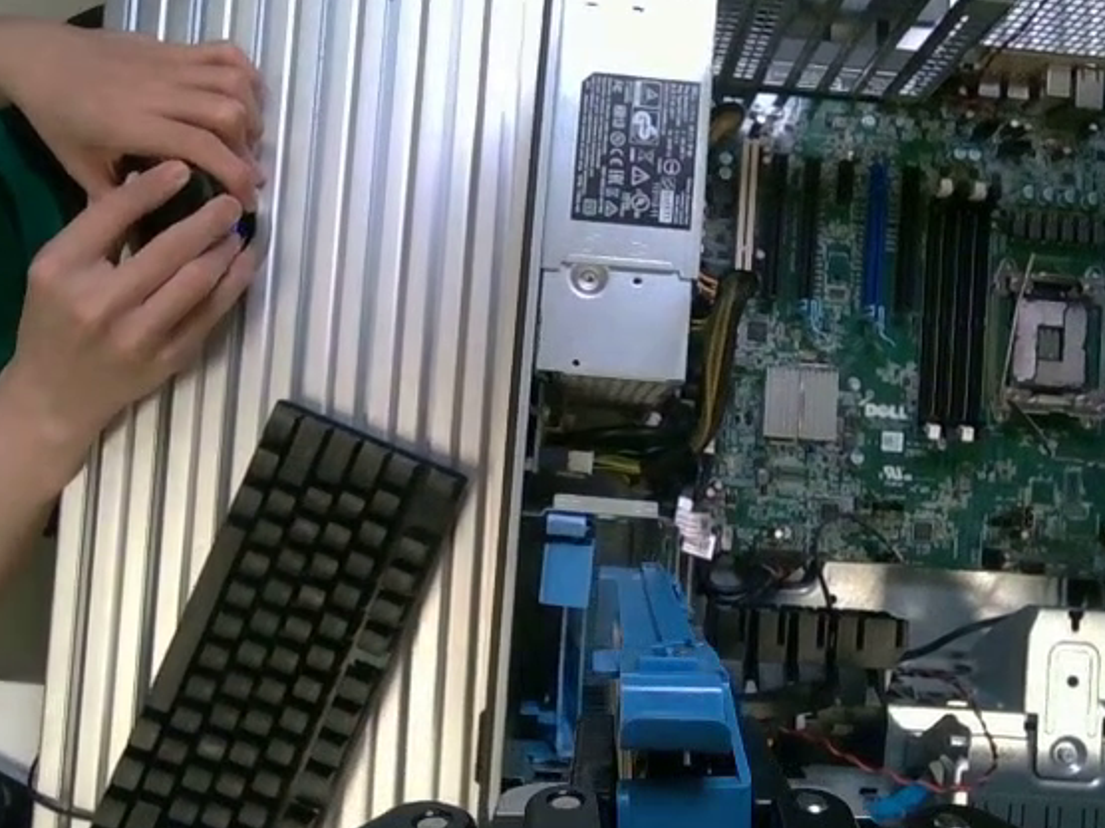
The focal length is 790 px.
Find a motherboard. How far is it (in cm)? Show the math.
Location: (958, 388)
Opposite edges: (942, 567), (954, 106)
Apparent size = sqrt((954 - 942)^2 + (567 - 106)^2) = 461 px
Physical size ≈ 28.7 cm
Depth = focal length * physical size / apparent size = 790 * 28.7 / 461 = 49.2 cm
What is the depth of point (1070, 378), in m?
0.480
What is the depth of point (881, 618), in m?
0.403
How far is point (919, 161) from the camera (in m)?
0.483
